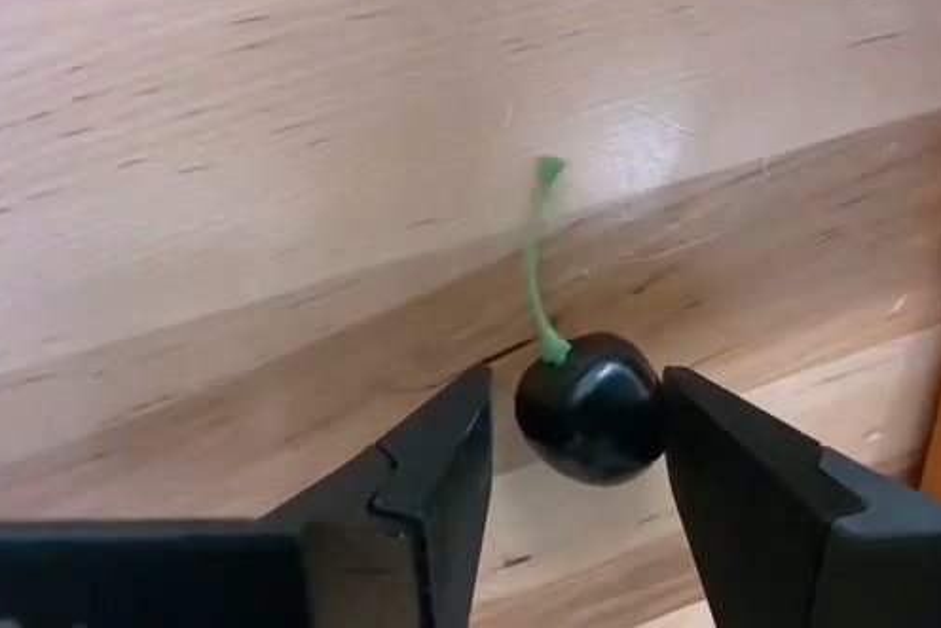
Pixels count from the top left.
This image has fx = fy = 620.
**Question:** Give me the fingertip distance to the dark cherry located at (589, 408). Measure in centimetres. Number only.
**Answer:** 0.8

